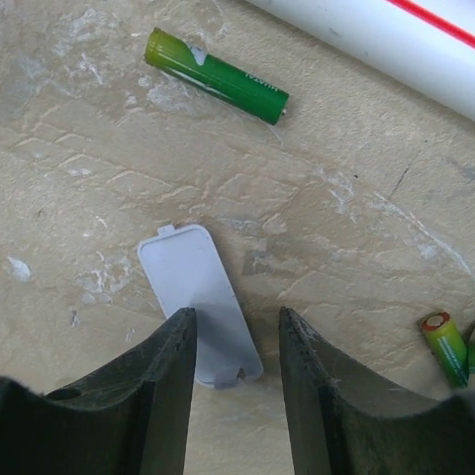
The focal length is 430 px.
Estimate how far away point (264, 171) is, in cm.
13.8
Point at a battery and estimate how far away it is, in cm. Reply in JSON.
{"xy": [171, 54], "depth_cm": 12.0}
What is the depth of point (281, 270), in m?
0.147
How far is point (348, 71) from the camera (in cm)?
12.8
